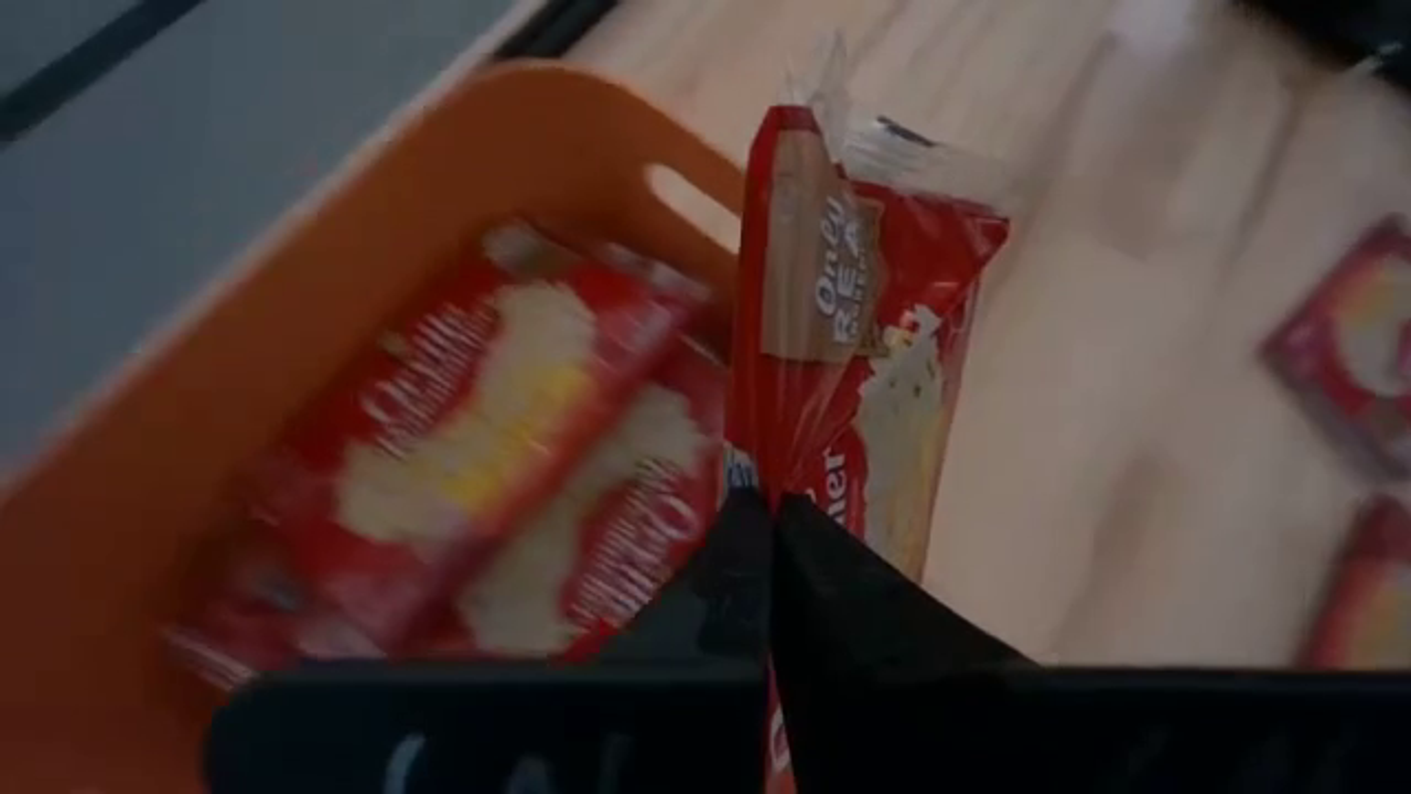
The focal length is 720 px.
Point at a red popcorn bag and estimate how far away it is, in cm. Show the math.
Pixel: (444, 437)
Endpoints: (300, 582), (609, 267)
Size in pixels = √((609 − 300)² + (582 − 267)²) = 441 px
Actual size ≈ 15.3 cm
Depth = focal length × actual size ÷ size in pixels = 720 × 15.3 ÷ 441 = 25.0 cm
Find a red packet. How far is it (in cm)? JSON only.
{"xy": [1339, 345], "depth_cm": 42.0}
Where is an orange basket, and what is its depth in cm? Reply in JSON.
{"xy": [525, 140], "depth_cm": 27.4}
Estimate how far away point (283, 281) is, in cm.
22.0
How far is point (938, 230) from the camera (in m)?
0.136
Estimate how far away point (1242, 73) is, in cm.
49.1
